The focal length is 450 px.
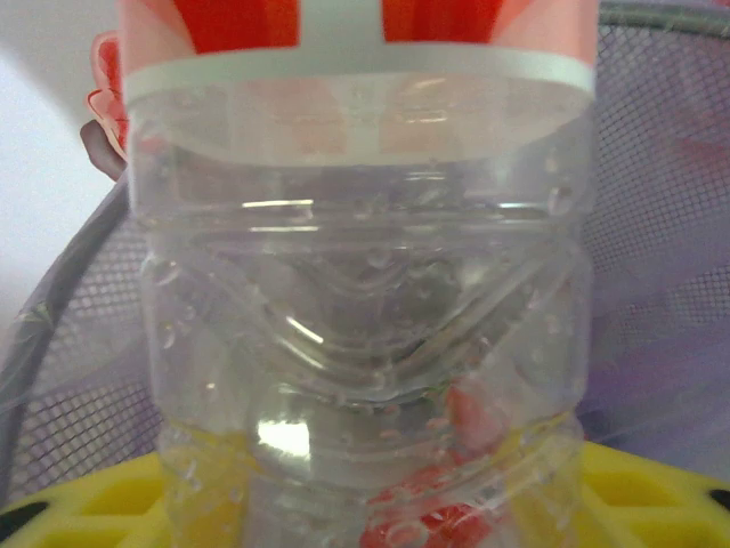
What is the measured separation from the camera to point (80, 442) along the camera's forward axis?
111 mm

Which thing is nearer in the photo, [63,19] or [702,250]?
[702,250]

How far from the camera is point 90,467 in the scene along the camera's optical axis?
0.366 ft

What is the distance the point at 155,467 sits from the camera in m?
0.074

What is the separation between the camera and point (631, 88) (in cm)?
17.9

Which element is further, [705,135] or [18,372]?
[705,135]

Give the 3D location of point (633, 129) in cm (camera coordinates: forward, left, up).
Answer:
(18.5, -11.1, 6.1)

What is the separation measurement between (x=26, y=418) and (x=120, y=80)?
214mm

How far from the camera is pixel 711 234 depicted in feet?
0.587

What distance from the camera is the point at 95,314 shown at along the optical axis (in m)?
0.128

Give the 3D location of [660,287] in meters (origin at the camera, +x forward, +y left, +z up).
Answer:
(0.207, -0.138, -0.006)

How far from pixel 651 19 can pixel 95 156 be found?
301 millimetres

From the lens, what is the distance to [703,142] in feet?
0.549

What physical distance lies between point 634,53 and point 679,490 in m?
0.171

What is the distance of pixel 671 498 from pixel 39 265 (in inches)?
15.27

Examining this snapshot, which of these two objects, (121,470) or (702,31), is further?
(702,31)

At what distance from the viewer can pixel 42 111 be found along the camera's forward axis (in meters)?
0.250

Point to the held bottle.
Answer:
(365, 285)
